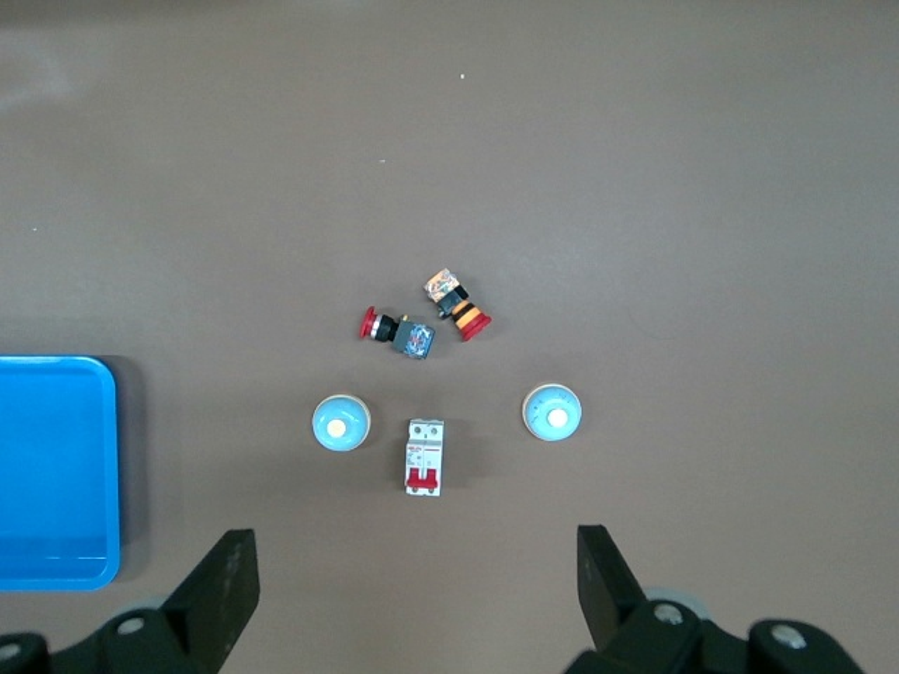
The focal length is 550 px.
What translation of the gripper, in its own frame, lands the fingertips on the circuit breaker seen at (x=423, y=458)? 1.5 centimetres to the left; 10.6 centimetres down; 38.0 centimetres forward
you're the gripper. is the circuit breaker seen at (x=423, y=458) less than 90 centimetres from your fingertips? yes
